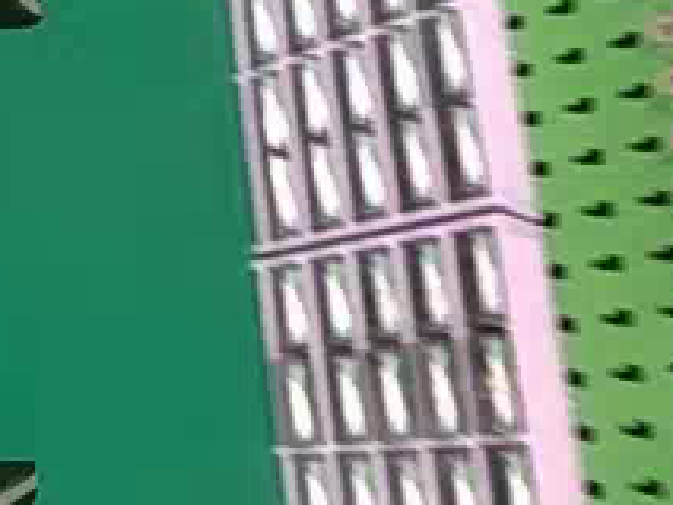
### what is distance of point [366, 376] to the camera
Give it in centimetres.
54.7

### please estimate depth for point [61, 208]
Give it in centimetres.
44.4

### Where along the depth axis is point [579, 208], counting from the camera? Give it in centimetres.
63.1

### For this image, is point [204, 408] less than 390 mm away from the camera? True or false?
false

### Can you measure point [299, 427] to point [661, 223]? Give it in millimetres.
361

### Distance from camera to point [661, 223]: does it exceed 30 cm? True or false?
true

